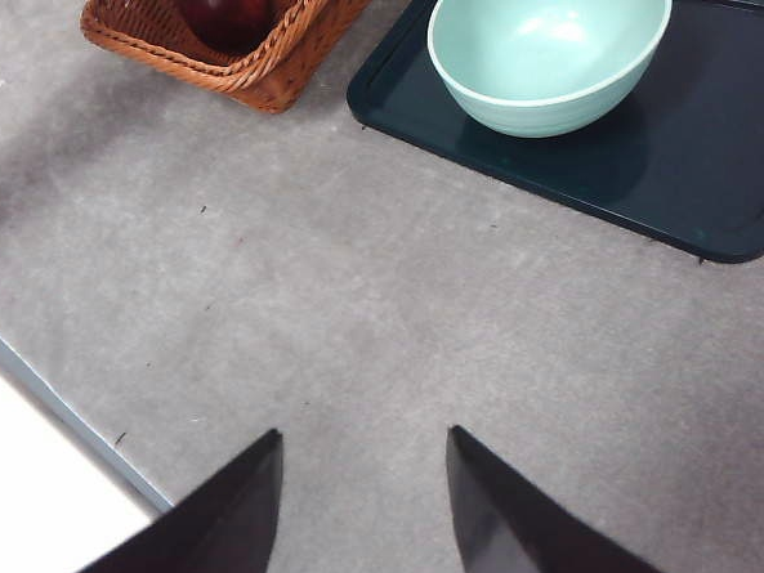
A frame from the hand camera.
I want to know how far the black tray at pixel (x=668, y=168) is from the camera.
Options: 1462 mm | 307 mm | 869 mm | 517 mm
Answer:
307 mm
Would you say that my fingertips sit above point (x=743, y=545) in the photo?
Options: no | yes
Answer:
yes
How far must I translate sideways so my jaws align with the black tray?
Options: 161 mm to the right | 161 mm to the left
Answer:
161 mm to the right
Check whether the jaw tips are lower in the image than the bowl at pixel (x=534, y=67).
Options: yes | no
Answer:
yes
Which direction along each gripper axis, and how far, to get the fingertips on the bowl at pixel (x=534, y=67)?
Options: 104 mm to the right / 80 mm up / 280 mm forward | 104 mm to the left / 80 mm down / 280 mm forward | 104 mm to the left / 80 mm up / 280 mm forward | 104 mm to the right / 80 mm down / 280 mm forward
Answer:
104 mm to the right / 80 mm up / 280 mm forward
